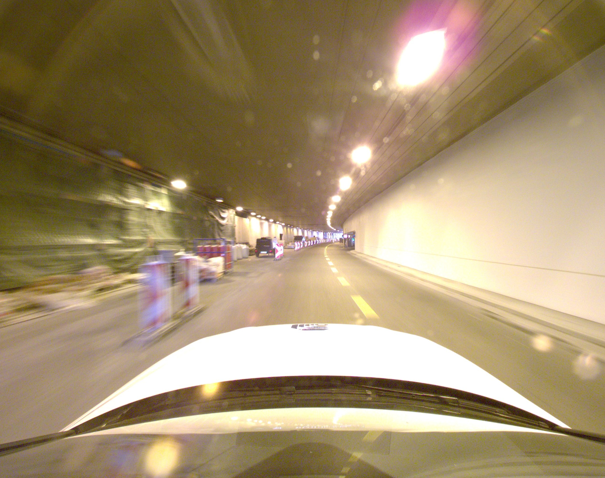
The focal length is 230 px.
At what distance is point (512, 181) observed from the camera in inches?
200

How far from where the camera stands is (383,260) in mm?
13763

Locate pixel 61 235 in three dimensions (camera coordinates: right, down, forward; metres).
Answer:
(-7.17, -0.07, 6.62)

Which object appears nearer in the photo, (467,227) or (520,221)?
(520,221)

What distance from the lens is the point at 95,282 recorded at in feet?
21.4

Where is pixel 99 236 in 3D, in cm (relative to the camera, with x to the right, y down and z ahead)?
(-714, -5, 778)

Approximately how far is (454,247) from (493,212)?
5.95 feet

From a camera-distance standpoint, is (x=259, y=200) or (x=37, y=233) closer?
(x=37, y=233)

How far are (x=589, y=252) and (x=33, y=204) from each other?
12.1 metres

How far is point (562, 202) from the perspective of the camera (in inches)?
162

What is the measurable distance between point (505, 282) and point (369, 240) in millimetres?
12790

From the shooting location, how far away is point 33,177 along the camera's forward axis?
592cm

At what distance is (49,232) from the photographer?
6.34 meters

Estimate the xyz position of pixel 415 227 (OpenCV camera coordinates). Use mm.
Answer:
(4753, -454, 9927)

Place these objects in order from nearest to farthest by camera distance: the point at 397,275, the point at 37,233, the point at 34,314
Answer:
the point at 34,314, the point at 37,233, the point at 397,275

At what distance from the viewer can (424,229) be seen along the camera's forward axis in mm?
9120

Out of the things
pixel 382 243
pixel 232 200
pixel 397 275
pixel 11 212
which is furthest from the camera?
pixel 232 200

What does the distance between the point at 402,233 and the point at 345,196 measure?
4.87 m

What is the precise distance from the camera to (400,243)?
38.3ft

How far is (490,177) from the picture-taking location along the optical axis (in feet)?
18.8

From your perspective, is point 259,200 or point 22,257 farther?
point 259,200

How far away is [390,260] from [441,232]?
5.46 metres

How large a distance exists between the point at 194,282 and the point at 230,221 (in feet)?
51.7
